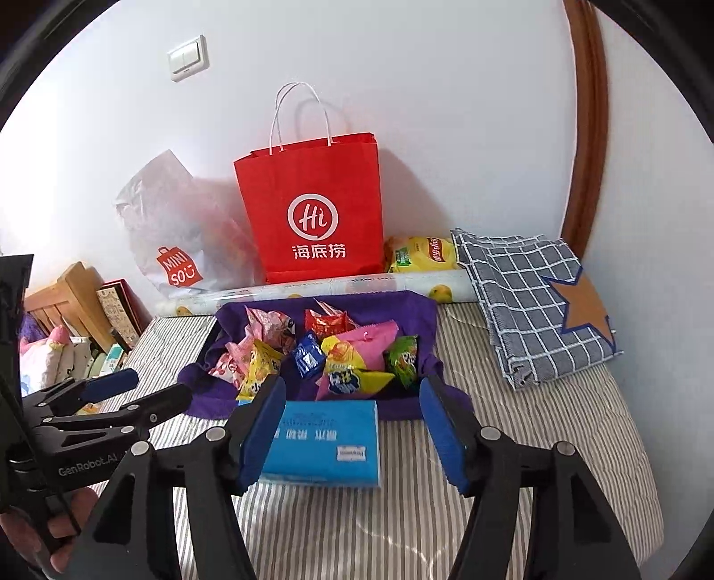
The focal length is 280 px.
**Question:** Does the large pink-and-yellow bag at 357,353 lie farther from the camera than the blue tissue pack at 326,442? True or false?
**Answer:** True.

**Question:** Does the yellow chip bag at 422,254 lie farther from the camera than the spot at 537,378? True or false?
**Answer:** True.

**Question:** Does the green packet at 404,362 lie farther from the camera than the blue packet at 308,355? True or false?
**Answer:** False.

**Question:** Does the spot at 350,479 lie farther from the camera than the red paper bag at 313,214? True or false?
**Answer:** False.

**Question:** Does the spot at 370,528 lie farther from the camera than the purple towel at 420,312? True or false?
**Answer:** False.

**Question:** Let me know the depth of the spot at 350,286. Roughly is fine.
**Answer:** Maybe 45 cm.

